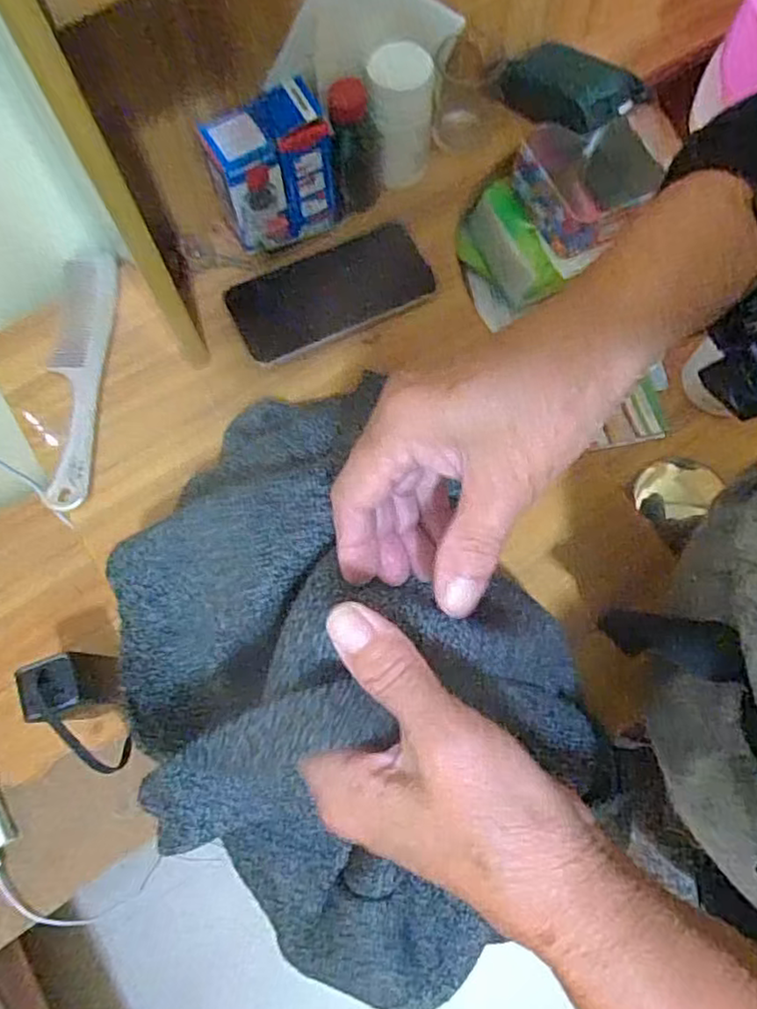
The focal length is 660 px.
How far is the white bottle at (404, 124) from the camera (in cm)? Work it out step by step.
Opposite edges: (392, 41), (412, 184)
True span ≈ 11.5 cm
Apparent span = sqrt((412 - 392)^2 + (184 - 41)^2) = 144 px
Distance from the camera = focal length * true span / apparent span = 660 * 11.5 / 144 = 52.7 cm
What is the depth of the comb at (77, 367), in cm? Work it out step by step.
Opposite edges: (96, 253), (57, 510)
True span ≈ 20.2 cm
Apparent span = sqrt((96 - 57)^2 + (510 - 253)^2) = 260 px
Distance from the camera = focal length * true span / apparent span = 660 * 20.2 / 260 = 51.3 cm
